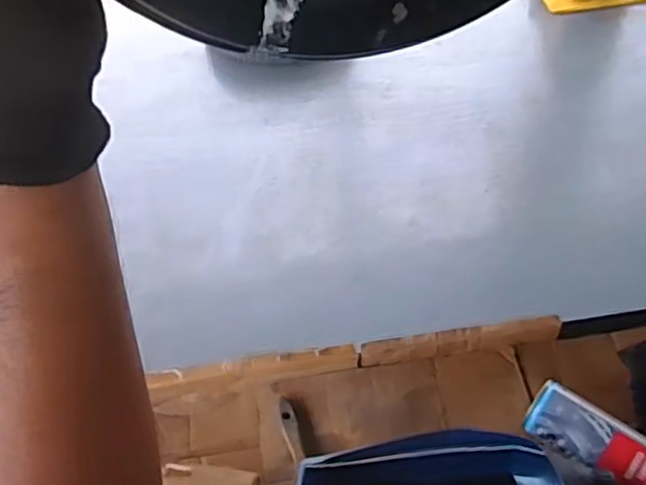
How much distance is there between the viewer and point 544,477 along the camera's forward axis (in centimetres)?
76.1

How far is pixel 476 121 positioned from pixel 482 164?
267 millimetres

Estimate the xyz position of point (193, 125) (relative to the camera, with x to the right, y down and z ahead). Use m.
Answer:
(-0.490, -0.436, 2.693)

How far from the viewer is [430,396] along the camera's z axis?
2.816 ft

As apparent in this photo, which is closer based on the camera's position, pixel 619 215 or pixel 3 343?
pixel 3 343

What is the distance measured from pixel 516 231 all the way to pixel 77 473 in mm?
2094

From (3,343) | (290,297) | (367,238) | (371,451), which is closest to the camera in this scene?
(3,343)

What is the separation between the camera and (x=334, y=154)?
250.0 centimetres

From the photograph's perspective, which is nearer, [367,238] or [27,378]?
[27,378]

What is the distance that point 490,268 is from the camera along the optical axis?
2.09m

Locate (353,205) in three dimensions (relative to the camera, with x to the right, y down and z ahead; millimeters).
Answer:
(103, -119, 2336)

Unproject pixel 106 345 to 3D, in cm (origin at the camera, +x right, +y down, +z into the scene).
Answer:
(-8.2, 4.0, 26.7)

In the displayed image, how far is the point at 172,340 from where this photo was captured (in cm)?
243.3

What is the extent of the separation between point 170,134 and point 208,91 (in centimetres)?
21.9

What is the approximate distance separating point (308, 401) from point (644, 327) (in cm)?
44.7

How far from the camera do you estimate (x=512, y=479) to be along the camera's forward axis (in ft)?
2.60

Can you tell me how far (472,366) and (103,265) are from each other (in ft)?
2.20

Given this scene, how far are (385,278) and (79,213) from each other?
1.95 metres

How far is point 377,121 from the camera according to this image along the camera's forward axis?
8.538ft

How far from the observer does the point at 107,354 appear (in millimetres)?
268

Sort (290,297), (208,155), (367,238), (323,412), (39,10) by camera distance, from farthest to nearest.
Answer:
(208,155) > (367,238) > (290,297) > (323,412) > (39,10)

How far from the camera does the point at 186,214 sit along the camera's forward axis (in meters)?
2.57

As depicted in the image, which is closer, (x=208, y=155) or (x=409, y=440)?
(x=409, y=440)
